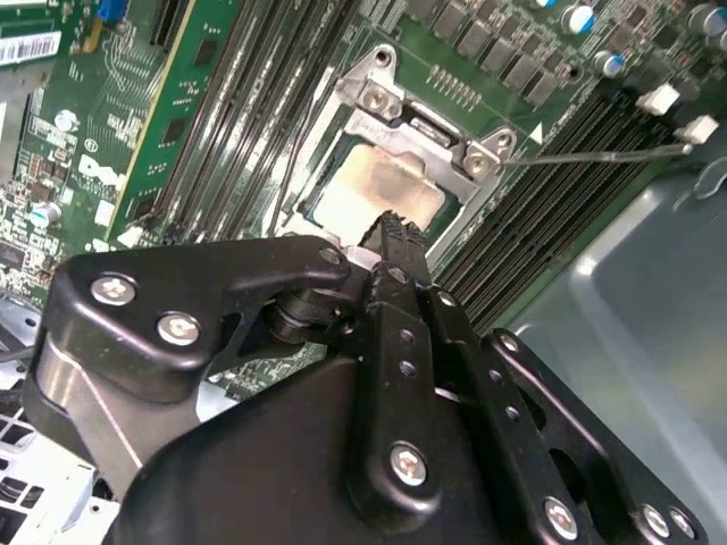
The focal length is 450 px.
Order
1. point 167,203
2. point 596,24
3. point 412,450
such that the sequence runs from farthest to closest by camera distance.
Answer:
point 167,203 → point 596,24 → point 412,450

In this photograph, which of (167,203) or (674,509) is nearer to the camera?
(674,509)

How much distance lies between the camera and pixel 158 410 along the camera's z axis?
0.07 m

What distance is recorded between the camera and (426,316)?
117 mm

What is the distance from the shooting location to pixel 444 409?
0.288 feet

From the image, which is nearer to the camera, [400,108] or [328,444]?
[328,444]

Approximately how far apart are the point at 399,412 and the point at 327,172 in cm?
12.5

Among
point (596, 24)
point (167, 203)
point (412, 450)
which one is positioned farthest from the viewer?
point (167, 203)

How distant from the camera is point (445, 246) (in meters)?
0.20

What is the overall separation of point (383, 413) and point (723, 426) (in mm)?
115

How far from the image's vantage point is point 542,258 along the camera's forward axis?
202mm

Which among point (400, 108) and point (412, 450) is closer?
point (412, 450)

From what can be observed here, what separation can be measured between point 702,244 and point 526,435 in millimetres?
125

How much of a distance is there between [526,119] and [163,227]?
0.15 metres

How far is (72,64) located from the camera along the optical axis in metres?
0.16

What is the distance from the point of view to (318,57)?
0.521ft

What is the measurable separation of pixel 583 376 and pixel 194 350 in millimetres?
154

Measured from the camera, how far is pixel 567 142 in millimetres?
174

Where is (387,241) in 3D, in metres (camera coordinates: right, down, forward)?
(0.008, -0.009, 0.144)

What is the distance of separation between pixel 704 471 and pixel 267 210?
0.17 m

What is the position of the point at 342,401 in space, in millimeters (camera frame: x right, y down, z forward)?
(-3, 22, 77)

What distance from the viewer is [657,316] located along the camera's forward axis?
0.522ft

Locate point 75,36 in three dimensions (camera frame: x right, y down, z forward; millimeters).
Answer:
(-89, -73, 139)
